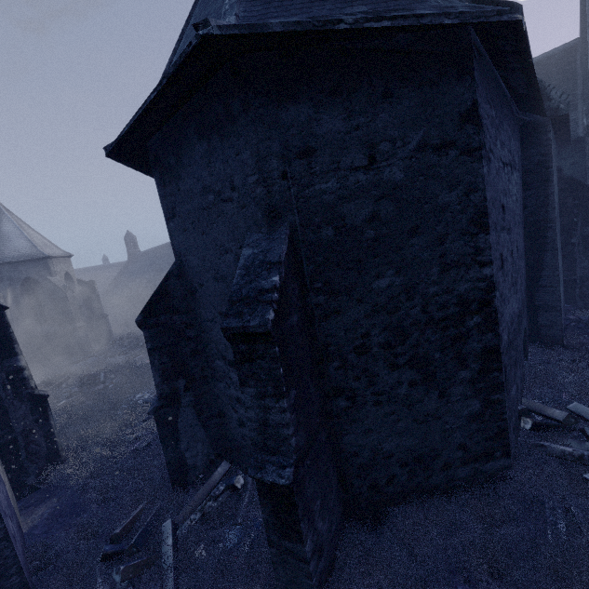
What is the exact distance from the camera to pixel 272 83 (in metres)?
3.89

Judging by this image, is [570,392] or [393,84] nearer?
[393,84]

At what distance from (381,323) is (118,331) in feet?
106

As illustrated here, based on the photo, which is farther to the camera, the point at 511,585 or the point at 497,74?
the point at 497,74

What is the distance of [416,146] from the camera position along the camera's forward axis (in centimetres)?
423

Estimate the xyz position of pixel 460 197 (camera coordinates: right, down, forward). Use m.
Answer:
(2.45, -1.43, 4.40)

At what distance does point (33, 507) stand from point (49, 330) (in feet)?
59.6

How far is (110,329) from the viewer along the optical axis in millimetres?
25183

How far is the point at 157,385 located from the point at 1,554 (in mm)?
2999

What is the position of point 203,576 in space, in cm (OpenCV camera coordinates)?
(-140, 433, 458)

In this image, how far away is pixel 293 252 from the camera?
4206 millimetres

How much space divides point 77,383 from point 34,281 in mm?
11015

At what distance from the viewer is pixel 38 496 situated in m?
7.54

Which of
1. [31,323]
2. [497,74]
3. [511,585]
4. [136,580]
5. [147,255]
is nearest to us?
[511,585]

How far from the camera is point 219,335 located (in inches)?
226

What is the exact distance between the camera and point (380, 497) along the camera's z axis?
490 centimetres

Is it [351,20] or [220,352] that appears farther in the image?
[220,352]

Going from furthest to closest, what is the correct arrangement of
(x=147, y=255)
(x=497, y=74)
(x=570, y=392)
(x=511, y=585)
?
1. (x=147, y=255)
2. (x=570, y=392)
3. (x=497, y=74)
4. (x=511, y=585)

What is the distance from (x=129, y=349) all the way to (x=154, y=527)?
1714 centimetres

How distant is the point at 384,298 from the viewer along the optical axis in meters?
4.46

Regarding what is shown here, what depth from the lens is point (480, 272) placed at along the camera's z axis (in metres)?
4.60

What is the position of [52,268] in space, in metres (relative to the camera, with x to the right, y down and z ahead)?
(-17.54, -1.88, 21.57)

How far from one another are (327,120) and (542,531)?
6.77 m
